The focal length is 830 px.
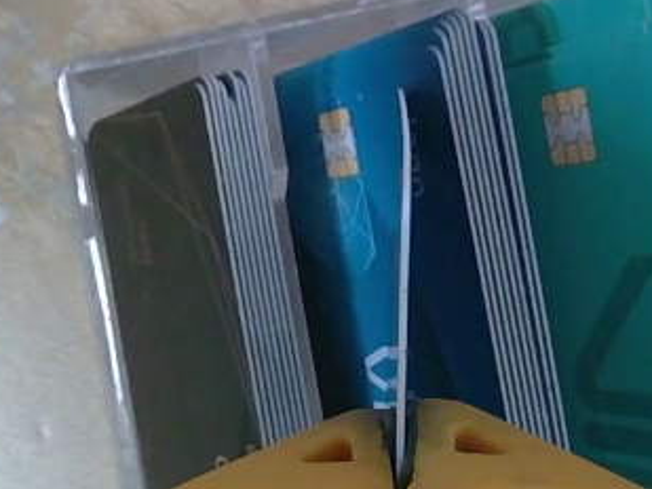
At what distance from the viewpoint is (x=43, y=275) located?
0.18m

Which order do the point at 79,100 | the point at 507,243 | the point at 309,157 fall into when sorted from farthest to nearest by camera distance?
the point at 79,100 > the point at 309,157 > the point at 507,243

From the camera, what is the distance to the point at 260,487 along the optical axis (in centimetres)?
7.6

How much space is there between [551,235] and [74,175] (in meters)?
0.10

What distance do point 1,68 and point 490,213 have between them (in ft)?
0.39

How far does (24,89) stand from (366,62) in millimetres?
90

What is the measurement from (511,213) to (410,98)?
0.073ft

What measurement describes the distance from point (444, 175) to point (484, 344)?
0.078 ft

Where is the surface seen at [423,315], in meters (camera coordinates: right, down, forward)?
(0.014, 0.010, 0.123)

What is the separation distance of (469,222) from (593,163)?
0.069 ft

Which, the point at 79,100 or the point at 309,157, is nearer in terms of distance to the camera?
the point at 309,157

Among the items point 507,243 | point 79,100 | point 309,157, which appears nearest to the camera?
point 507,243

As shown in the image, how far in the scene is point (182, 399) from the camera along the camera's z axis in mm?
140

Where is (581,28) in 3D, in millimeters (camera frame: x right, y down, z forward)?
(37, -31, 114)

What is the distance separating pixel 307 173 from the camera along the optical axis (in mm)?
133

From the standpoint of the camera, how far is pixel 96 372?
185mm

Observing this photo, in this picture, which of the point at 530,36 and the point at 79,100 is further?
the point at 79,100

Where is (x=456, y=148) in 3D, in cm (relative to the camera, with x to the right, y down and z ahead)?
(1.8, -1.3, 11.2)

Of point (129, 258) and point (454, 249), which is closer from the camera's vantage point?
point (454, 249)

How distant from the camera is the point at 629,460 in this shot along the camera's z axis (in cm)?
12.2

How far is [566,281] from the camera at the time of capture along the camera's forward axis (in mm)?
124

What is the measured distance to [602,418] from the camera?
12.4cm

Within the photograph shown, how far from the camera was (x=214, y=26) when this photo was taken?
0.576ft
